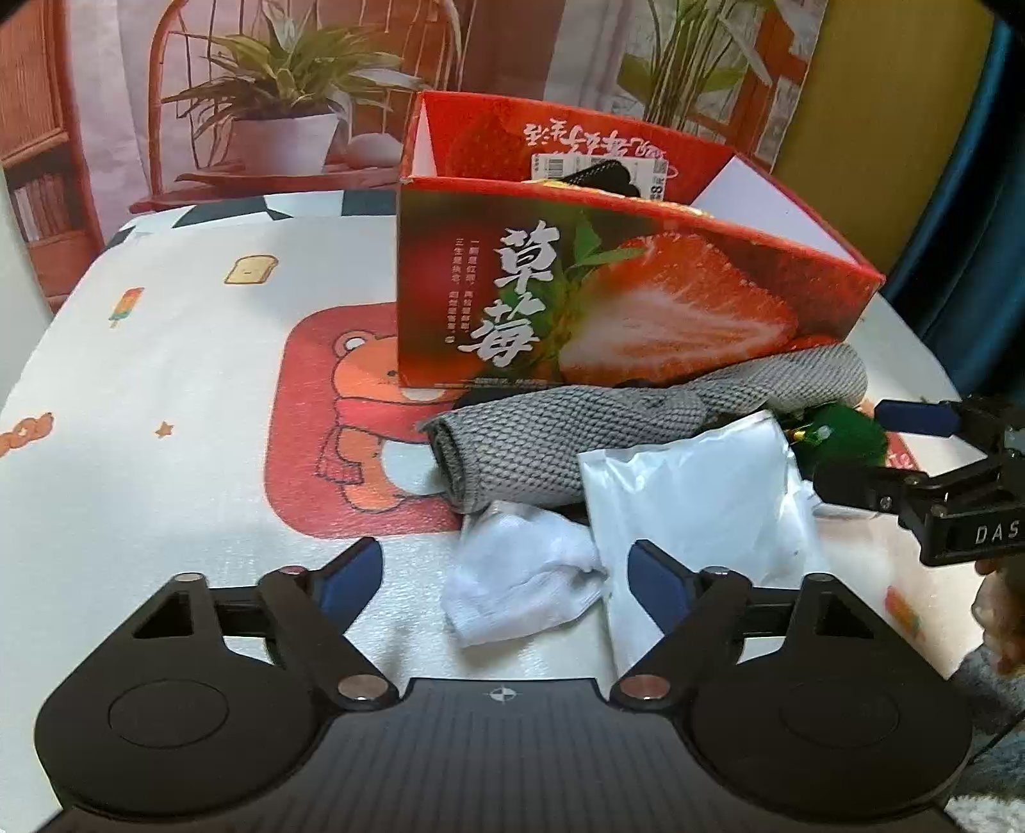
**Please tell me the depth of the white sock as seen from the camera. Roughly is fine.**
around 18 centimeters

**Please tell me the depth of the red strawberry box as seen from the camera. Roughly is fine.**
around 23 centimeters

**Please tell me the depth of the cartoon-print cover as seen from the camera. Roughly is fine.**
around 24 centimeters

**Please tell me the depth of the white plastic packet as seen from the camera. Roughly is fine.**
around 21 centimeters

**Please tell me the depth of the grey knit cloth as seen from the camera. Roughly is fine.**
around 20 centimeters

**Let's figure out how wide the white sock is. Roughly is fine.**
around 6 centimeters

